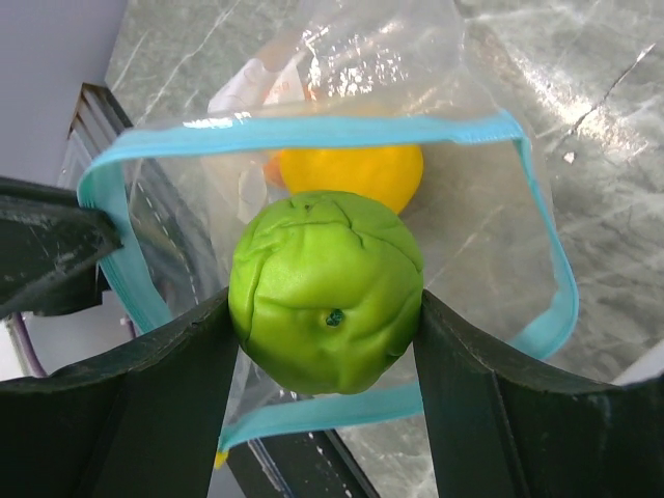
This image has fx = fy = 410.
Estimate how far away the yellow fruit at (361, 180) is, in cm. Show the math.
Actual size ≈ 7.6 cm
Endpoints: (283, 183), (421, 178)
Size in pixels = √((421 − 283)² + (183 − 178)²) = 138 px
Distance = focal length × actual size ÷ size in pixels = 410 × 7.6 ÷ 138 = 22.6 cm
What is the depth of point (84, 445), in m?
0.060
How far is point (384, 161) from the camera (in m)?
0.209
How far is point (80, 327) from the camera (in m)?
0.610
